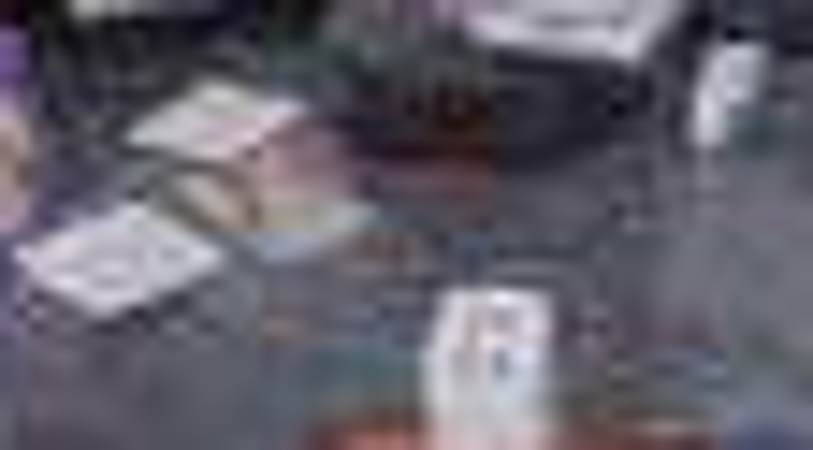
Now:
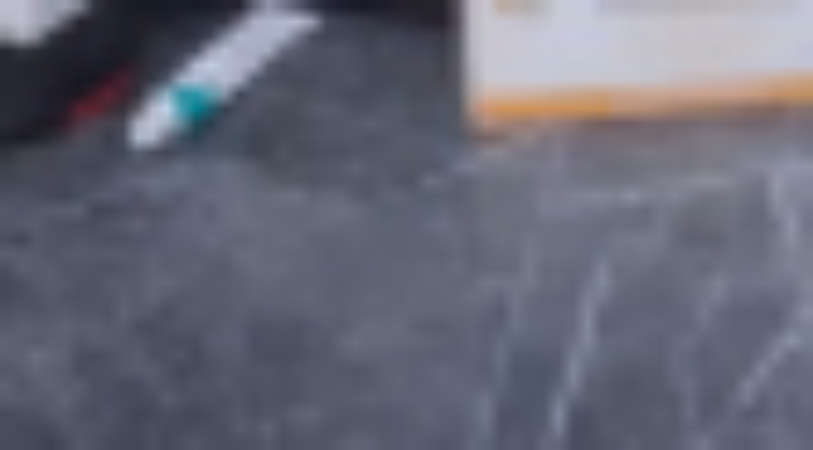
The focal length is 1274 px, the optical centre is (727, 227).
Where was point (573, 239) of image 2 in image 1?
out of view
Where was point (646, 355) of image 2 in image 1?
out of view
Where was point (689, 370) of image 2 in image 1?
out of view
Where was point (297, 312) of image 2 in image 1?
out of view
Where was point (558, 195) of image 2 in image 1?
out of view
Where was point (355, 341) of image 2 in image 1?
out of view
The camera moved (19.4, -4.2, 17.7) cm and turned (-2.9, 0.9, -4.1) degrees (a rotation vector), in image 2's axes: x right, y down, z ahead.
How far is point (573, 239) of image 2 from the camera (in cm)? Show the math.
Same point in image 1: out of view, so can't triangulate
Depth by eye: about 41.1 cm
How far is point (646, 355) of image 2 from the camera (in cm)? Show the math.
Same point in image 1: out of view, so can't triangulate
Depth by eye: about 36.7 cm
